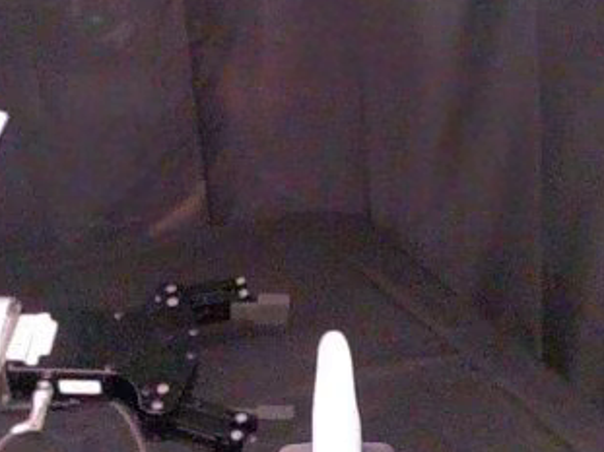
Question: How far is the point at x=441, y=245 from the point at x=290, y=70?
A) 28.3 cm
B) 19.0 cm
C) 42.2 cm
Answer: A) 28.3 cm

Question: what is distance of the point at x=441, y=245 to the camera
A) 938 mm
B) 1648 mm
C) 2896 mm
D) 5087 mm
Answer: A) 938 mm

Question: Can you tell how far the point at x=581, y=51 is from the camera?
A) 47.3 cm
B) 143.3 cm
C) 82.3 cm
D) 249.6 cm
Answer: C) 82.3 cm

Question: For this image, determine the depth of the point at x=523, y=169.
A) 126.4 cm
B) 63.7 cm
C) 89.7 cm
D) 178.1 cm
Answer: C) 89.7 cm

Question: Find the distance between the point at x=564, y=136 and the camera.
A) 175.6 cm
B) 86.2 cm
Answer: B) 86.2 cm

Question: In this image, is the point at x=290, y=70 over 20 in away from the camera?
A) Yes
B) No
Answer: A) Yes

